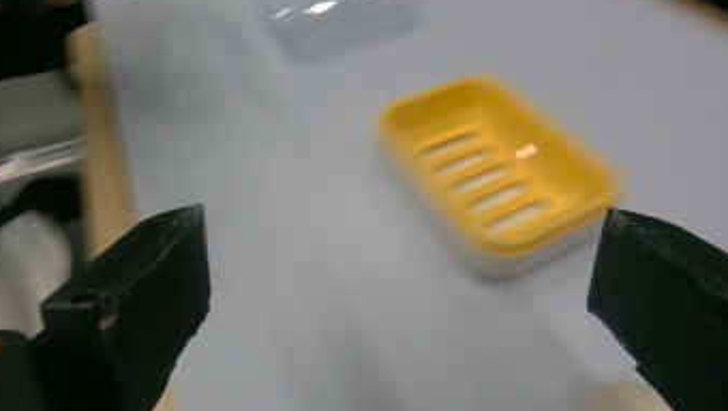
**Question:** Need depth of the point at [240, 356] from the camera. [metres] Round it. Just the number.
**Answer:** 0.23

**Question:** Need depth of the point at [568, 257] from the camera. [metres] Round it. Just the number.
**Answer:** 0.26

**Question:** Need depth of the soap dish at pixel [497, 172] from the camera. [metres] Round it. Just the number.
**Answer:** 0.29

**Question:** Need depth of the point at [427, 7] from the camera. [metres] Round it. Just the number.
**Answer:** 0.46

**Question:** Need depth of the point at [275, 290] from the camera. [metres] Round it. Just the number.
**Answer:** 0.25

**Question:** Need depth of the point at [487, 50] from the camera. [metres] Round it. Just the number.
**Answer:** 0.40

